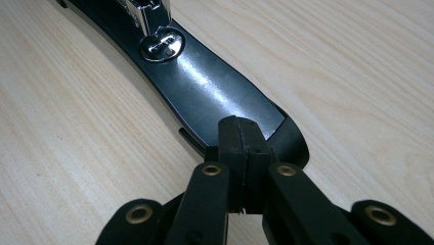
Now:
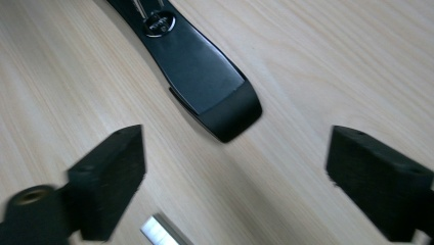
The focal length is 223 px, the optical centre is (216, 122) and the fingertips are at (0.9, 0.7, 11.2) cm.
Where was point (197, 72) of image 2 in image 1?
[219, 108]
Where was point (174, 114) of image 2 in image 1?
[189, 166]
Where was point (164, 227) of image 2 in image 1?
out of view
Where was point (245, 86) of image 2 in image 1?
[286, 124]
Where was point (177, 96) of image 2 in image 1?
[194, 140]
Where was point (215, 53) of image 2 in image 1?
[242, 83]
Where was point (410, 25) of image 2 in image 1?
out of view
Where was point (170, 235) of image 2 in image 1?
out of view
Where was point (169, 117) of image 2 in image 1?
[182, 171]
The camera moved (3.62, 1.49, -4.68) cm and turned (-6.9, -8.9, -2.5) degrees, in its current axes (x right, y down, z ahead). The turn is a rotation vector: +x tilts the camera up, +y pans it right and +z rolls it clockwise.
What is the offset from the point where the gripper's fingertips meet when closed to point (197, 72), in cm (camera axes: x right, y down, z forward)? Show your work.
Match in image 1: (219, 108)
Lens distortion: small
Corrected for the turn = (219, 108) rotated by (6.9, 8.9, 2.5) degrees = (256, 81)
Shift in x = 256 − 197 = 59 px
Pixels from centre = 256 − 216 = 40 px
Depth = (focal length × move right − pixels from centre × move ahead) / shift = (223 × 3.62 − 40 × (-4.68)) / 59 = (807.26 − (-187.2)) / 59 = 994.46 / 59 = 16.9 cm
Right of the camera = (x − centre x) × depth / focal length = (197 − 216) × 16.9 / 223 = -1.4 cm
Down from the camera = (y − centre y) × depth / focal length = (72 − 122) × 16.9 / 223 = -3.8 cm
Offset = (right, down, depth) − fingertips = (-1.4, -3.8, 16.9) − (0.9, 0.7, 11.2) = (-2.3, -4.5, 5.7) cm
If I closed now, would that point be between the fingertips? no
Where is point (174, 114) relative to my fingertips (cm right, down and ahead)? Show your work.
Match in image 1: (189, 166)
Lens distortion: small
Corrected for the turn = (189, 166) rotated by (6.9, 8.9, 2.5) degrees = (223, 138)
Shift in x = 223 − 174 = 49 px
Pixels from centre = 223 − 216 = 7 px
Depth = (focal length × move right − pixels from centre × move ahead) / shift = (223 × 3.62 − 7 × (-4.68)) / 49 = (807.26 − (-32.76)) / 49 = 840.02 / 49 = 17.1 cm
Right of the camera = (x − centre x) × depth / focal length = (174 − 216) × 17.1 / 223 = -3.2 cm
Down from the camera = (y − centre y) × depth / focal length = (114 − 122) × 17.1 / 223 = -0.6 cm
Offset = (right, down, depth) − fingertips = (-3.2, -0.6, 17.1) − (0.9, 0.7, 11.2) = (-4.1, -1.3, 5.9) cm
If I closed now, would that point be between the fingertips? no
